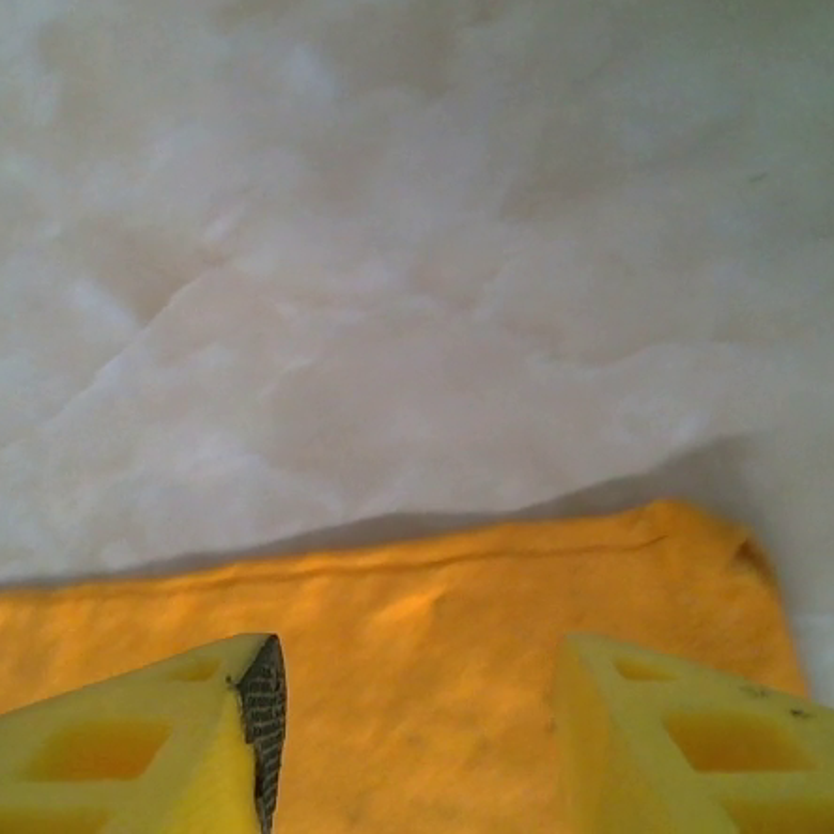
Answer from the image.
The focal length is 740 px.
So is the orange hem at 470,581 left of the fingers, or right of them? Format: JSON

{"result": "right"}

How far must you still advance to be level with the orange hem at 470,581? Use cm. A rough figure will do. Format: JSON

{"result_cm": 7}

